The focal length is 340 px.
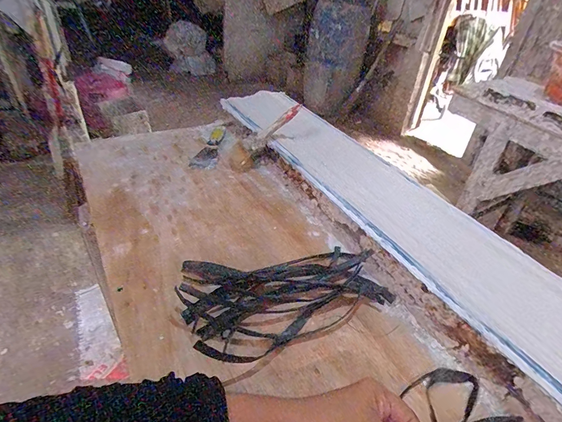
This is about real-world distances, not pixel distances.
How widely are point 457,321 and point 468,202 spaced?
1117mm

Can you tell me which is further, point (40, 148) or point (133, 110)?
point (133, 110)

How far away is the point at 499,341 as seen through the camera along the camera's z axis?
405 millimetres

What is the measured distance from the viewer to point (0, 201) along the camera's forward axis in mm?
1670

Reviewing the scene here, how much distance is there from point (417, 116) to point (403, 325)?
99.43 inches

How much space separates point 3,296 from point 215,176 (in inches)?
49.15

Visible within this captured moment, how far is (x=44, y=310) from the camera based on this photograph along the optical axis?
132.1 centimetres

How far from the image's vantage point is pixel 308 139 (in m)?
0.772

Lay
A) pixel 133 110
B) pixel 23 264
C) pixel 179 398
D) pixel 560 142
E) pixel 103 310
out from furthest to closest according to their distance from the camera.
pixel 133 110 > pixel 23 264 > pixel 103 310 > pixel 560 142 > pixel 179 398

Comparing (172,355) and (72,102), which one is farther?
(72,102)

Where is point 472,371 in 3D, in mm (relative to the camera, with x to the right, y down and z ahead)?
(244, 205, 433)

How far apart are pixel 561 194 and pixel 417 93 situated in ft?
3.863

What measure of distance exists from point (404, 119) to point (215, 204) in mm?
2384

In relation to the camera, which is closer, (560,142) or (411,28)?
(560,142)

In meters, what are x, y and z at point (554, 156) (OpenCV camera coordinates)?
(0.909, -0.181, 1.131)

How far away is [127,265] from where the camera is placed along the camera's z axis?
0.525m

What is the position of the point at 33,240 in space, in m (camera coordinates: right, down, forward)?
(-1.202, 0.144, 1.648)

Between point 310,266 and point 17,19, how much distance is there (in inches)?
66.46

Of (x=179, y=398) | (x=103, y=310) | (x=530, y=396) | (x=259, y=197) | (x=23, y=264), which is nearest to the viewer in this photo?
(x=179, y=398)

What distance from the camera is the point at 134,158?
0.764 meters

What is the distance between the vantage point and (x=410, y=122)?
106.55 inches

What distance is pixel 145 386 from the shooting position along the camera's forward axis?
34.5cm

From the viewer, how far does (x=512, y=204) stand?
6.058ft
